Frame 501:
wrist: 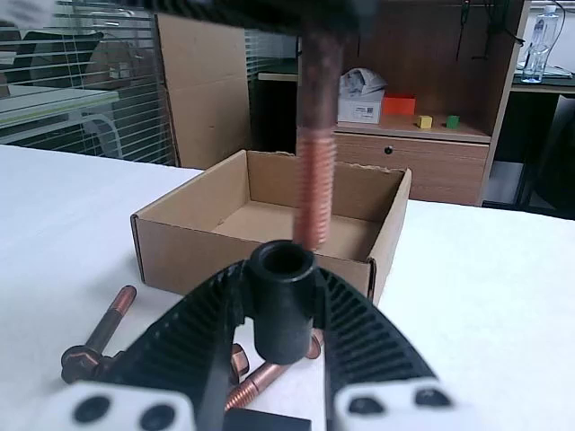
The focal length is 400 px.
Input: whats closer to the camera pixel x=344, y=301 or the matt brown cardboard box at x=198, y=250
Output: pixel x=344, y=301
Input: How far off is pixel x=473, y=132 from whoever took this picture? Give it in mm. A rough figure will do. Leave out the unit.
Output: 1126
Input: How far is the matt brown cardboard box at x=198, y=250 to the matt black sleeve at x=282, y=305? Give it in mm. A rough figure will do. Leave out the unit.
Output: 137
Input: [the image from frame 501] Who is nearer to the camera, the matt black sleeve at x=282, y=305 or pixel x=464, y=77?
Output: matt black sleeve at x=282, y=305
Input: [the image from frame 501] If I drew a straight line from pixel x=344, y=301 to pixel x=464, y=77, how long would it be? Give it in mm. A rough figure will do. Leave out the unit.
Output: 1389
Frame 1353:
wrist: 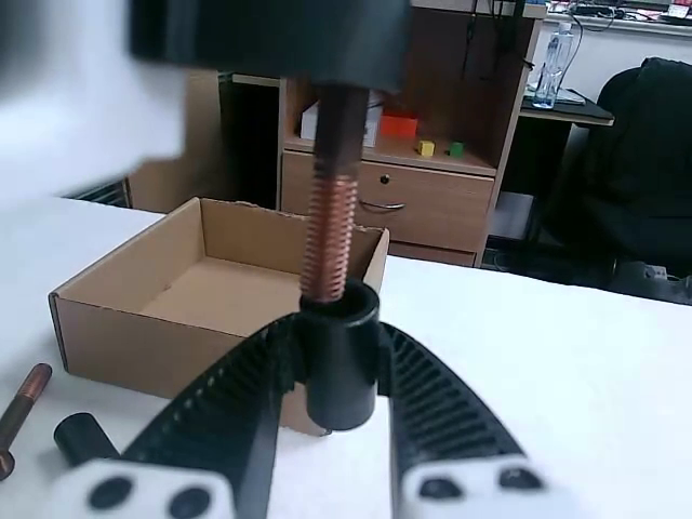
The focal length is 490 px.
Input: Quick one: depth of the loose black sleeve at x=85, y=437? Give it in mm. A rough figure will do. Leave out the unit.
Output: 215
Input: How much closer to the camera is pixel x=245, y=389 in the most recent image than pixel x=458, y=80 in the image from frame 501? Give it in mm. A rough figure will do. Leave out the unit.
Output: 1218
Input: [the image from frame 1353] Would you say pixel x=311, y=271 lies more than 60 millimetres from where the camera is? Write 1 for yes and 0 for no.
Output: 1
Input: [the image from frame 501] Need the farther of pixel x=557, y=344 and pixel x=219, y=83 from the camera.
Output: pixel x=219, y=83
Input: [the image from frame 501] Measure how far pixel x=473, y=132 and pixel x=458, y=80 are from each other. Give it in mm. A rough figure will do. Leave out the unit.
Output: 285
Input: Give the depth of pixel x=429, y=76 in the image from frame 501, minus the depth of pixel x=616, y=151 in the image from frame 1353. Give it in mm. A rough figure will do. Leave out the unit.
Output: -444
